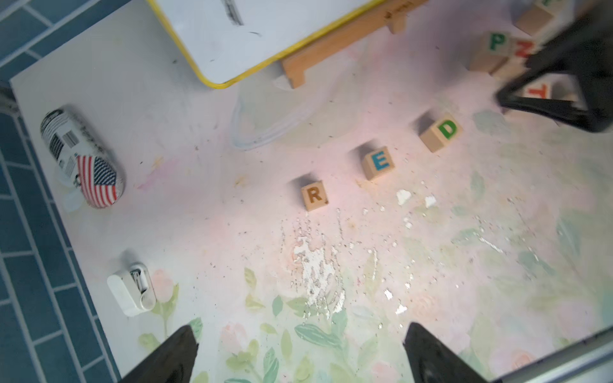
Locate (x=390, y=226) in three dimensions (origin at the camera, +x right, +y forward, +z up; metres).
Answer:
(0.124, 0.293, -0.028)

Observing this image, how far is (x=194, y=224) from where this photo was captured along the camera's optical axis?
1.051 ft

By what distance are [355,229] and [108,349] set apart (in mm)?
447

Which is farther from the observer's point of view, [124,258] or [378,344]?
[124,258]

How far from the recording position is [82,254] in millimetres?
336

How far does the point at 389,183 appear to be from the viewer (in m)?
0.29

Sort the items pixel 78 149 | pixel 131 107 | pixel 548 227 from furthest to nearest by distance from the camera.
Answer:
pixel 131 107 → pixel 78 149 → pixel 548 227

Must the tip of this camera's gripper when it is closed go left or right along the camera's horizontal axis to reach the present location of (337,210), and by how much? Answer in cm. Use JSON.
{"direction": "right", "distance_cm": 5.2}

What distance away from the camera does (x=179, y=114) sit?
32.9 cm

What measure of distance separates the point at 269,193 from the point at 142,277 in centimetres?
22.0

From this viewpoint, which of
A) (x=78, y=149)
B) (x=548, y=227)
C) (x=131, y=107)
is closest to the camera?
(x=548, y=227)

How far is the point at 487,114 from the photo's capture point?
0.941 feet

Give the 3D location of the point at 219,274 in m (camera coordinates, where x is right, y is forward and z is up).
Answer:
(-0.117, 0.314, -0.094)

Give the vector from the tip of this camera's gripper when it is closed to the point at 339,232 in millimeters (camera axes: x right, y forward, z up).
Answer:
(55, 204, 14)

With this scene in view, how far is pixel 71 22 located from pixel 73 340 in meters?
0.47

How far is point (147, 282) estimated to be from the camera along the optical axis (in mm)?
318

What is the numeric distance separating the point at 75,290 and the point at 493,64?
27.47 inches

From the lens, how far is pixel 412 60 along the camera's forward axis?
11.73 inches

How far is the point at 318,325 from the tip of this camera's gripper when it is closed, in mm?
229

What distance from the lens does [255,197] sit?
0.31m

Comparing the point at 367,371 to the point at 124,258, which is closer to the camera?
the point at 367,371

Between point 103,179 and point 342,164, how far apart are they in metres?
0.34

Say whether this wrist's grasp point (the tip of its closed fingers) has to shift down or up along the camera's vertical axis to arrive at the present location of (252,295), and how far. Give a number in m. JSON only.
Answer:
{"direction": "down", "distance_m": 0.070}

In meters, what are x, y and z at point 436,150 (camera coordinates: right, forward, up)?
(0.180, 0.282, 0.067)

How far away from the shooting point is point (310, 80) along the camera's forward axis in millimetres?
310

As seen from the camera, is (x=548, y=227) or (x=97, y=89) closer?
(x=548, y=227)

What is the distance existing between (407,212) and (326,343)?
0.20 meters
